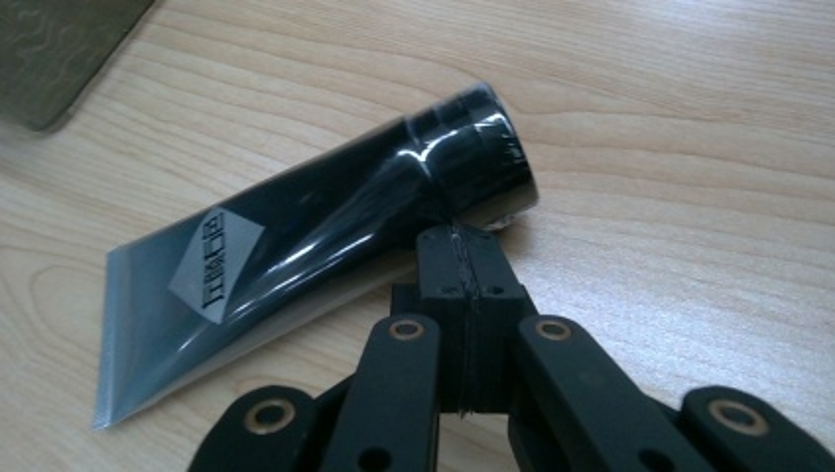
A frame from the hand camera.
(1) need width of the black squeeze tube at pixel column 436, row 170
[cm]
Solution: 4.2 cm
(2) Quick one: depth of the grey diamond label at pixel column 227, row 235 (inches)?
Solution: 4.9 in
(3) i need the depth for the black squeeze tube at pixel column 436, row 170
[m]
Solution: 0.110 m
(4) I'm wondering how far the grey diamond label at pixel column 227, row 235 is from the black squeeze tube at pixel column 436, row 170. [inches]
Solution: 2.5 in
